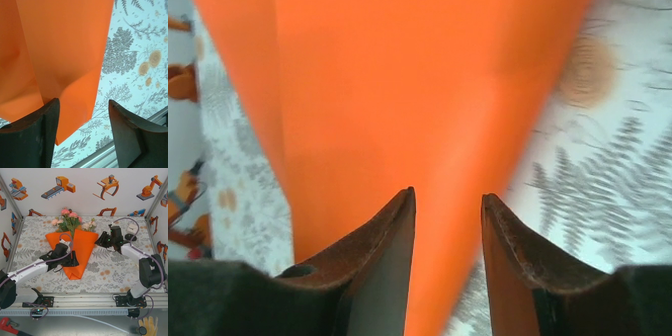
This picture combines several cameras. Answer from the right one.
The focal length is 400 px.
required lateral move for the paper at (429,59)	left
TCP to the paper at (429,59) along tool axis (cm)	10
